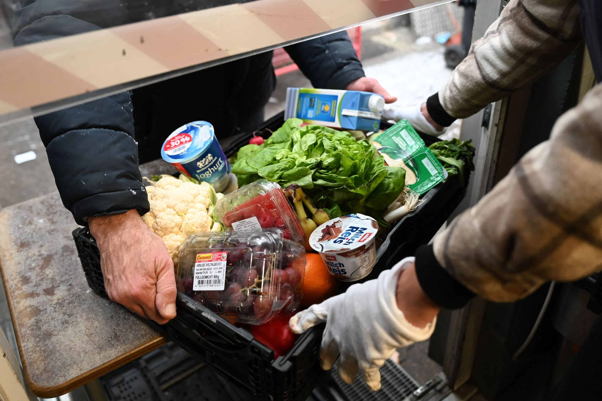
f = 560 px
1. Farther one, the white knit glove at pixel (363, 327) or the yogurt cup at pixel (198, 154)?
The more distant is the yogurt cup.
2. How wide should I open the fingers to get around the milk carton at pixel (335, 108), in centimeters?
Around 7 cm across.
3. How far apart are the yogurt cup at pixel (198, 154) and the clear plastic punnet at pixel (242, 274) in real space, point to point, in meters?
My estimate is 0.24 m.
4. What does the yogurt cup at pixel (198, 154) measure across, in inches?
Around 3 in, I'd say.
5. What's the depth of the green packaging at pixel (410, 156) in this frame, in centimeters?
Depth: 101 cm.
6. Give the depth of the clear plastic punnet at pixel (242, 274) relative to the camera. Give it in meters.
Around 0.80 m.
